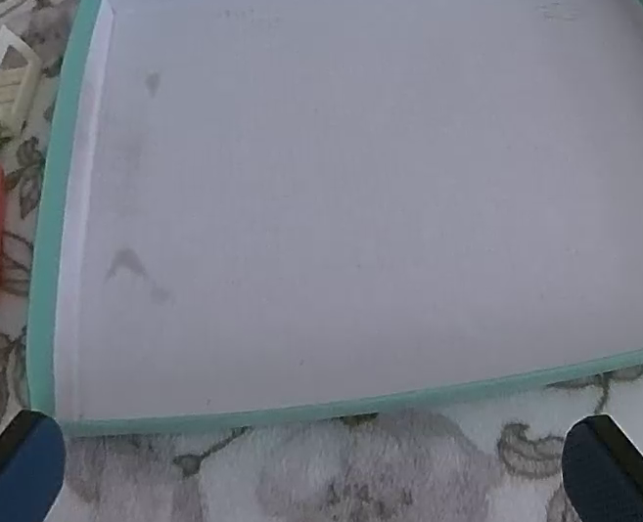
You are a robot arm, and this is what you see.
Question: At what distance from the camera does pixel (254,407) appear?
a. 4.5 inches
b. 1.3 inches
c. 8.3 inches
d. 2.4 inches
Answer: c

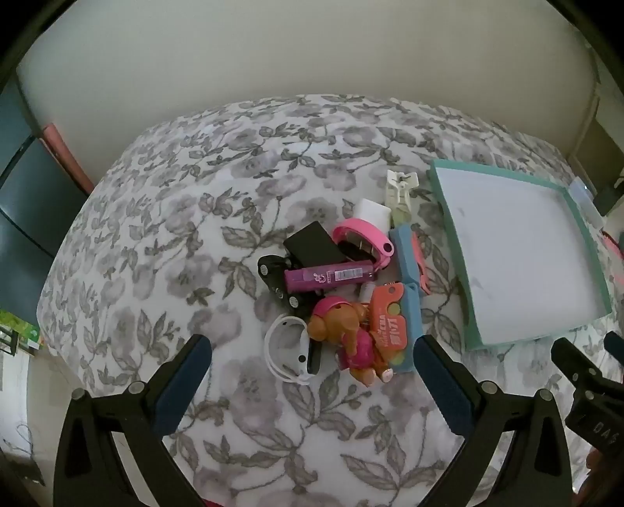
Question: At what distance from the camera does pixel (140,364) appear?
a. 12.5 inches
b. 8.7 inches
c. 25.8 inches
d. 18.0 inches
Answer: b

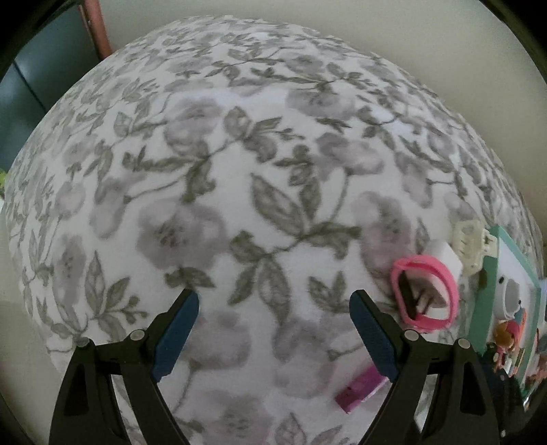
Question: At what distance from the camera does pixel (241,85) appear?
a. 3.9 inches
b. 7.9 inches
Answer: b

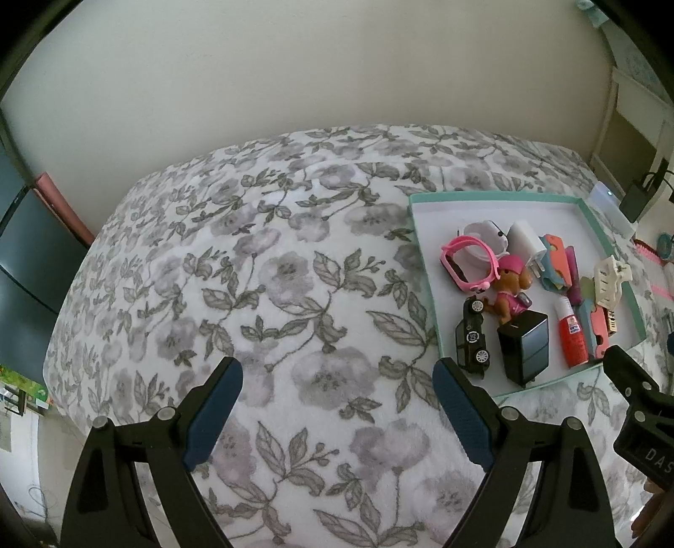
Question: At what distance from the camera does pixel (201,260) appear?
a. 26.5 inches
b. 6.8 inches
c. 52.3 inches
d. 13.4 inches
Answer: d

